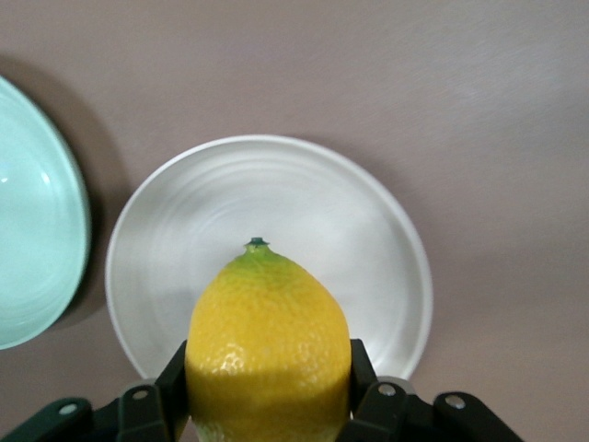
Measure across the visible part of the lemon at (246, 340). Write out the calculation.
True size ~ 5.7 cm
Opposite edges: (187, 340), (349, 340)
Size in the image = 349 - 187 = 162 px
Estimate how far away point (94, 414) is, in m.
0.108
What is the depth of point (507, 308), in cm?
22.8
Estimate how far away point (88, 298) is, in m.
0.265
